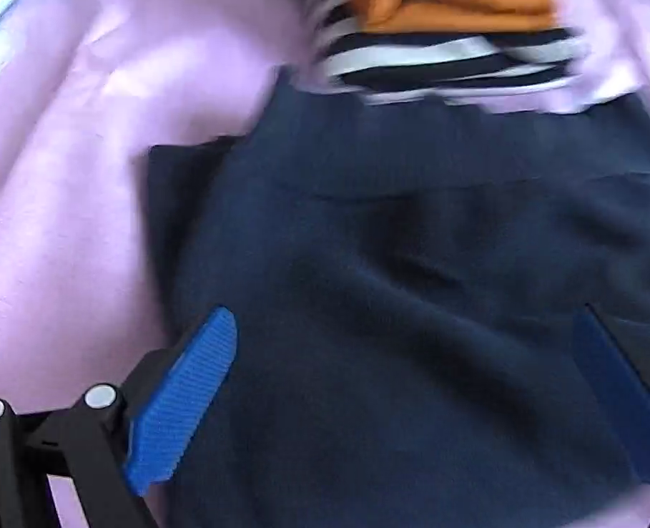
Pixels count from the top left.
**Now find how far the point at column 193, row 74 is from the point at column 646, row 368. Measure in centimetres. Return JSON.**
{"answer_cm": 26.4}

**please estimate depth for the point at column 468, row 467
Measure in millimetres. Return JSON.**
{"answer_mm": 133}

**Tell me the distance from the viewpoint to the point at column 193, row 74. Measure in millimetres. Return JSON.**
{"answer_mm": 244}

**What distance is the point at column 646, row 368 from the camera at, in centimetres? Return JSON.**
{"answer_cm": 7.3}

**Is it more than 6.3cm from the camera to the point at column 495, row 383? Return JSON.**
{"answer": true}

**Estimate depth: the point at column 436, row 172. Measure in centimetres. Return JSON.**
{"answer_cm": 19.3}

